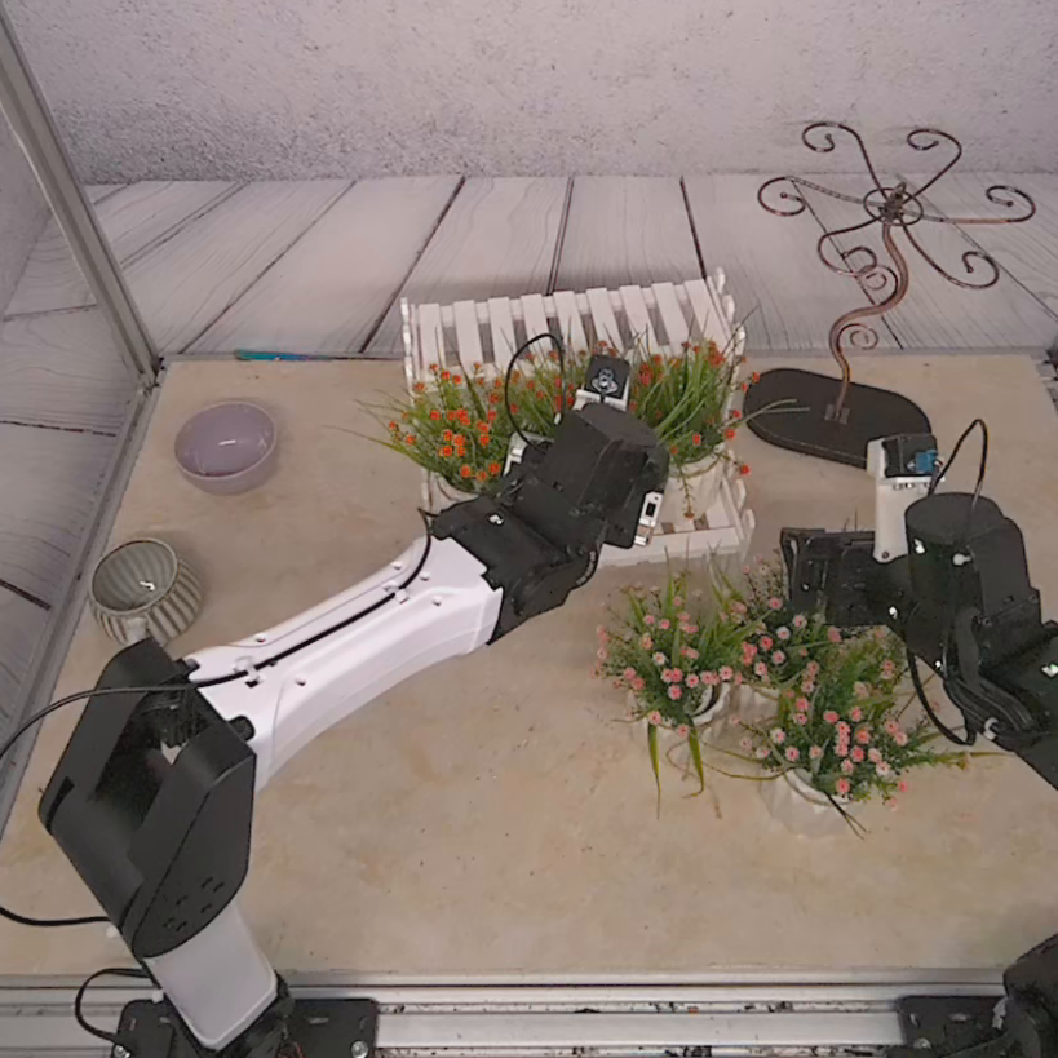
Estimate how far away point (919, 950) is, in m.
0.80
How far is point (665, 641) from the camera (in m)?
0.82
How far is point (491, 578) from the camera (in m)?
0.58
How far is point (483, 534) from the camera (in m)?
0.61
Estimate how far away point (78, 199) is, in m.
1.07
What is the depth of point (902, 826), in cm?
86.2
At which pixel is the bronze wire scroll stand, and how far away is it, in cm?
(895, 209), 92.3 cm
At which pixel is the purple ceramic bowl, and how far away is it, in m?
(221, 446), 1.103 m
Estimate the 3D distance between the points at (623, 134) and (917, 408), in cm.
47.5
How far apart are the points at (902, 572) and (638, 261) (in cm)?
57.9
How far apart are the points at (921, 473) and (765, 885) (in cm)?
39.1
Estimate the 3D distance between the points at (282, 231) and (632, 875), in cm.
78.0
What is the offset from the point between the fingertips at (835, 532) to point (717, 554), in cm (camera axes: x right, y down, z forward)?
-9.4, 2.2, 2.6
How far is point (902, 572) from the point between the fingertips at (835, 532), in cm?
12.6
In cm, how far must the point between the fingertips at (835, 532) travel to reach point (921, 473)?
14.0
